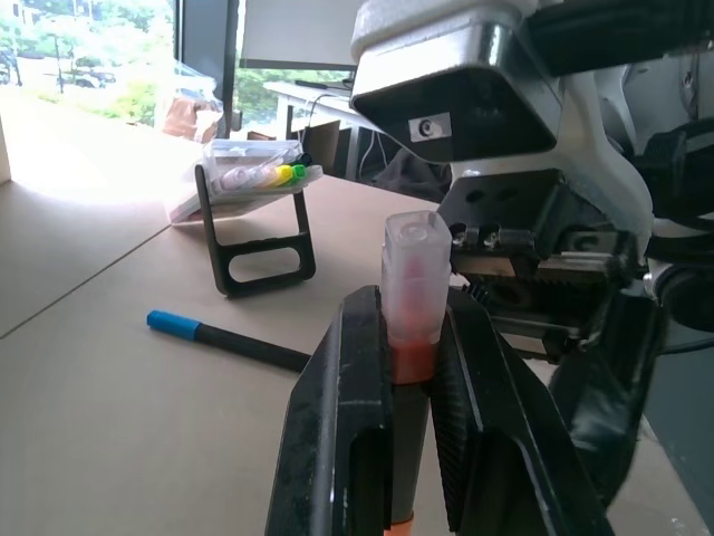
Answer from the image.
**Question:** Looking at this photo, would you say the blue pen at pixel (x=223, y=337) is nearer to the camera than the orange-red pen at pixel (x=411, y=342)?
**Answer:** No.

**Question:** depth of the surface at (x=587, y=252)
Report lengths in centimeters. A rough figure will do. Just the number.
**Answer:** 11

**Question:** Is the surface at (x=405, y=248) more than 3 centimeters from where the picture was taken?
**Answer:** Yes.

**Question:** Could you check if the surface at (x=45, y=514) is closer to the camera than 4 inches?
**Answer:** No.

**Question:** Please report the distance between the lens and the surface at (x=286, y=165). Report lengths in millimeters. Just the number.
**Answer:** 320

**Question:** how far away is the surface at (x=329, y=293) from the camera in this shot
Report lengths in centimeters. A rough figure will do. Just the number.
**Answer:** 35

